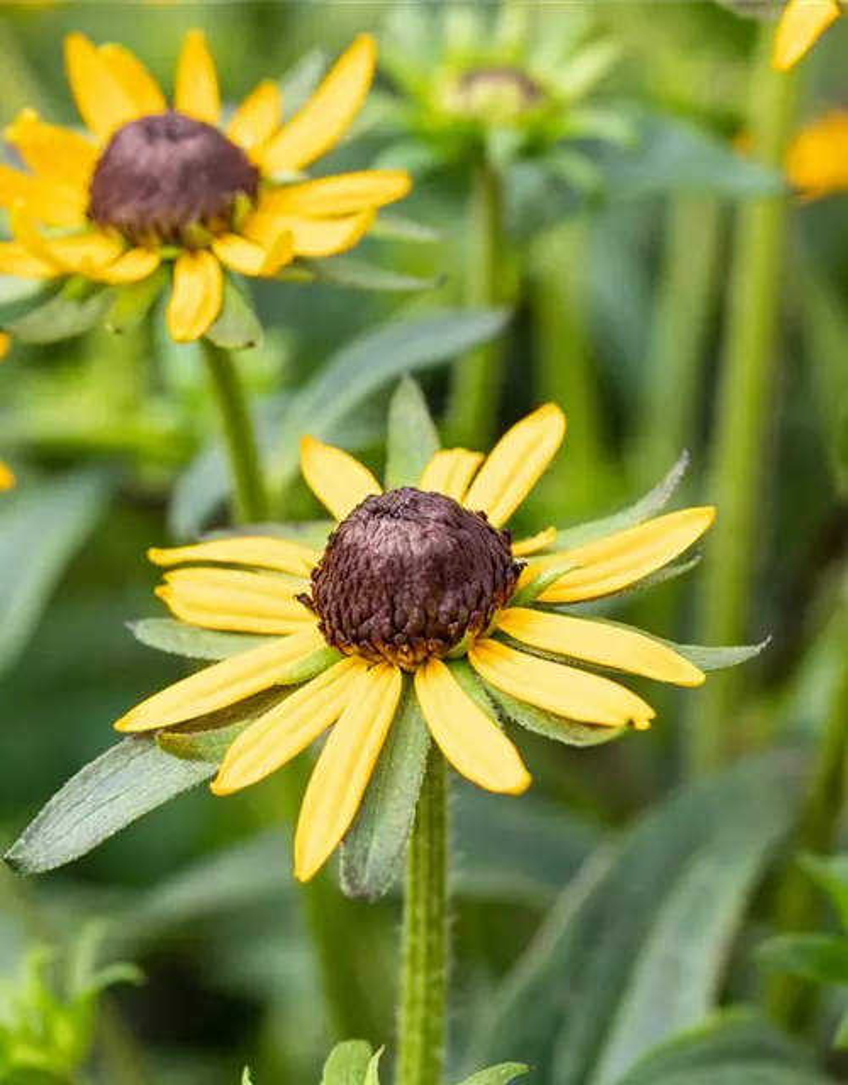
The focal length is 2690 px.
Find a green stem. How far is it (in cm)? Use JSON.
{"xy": [743, 412], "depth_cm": 38.2}
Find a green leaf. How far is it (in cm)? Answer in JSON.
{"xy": [387, 807], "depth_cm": 23.6}
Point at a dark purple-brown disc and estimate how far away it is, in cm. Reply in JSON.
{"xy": [411, 578], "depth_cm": 25.2}
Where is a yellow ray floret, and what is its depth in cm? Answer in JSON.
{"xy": [345, 767], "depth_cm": 23.8}
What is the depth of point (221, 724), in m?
0.246
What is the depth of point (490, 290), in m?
0.364
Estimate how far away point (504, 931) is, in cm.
39.7
